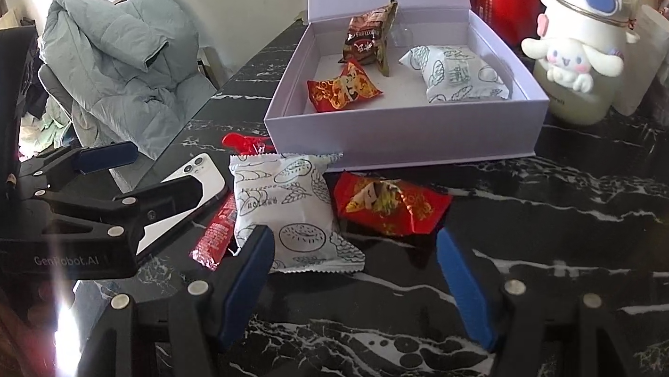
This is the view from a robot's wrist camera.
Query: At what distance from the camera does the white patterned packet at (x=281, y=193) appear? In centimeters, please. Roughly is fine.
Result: Roughly 17 cm.
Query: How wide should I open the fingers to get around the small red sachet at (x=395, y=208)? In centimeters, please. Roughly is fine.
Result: I'd estimate 4 cm.
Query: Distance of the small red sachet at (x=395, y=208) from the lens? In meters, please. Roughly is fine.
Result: About 0.18 m from the camera.
